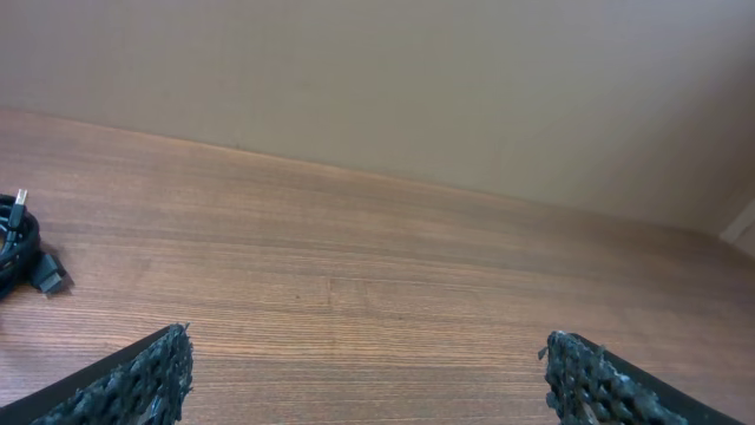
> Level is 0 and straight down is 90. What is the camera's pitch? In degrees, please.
28
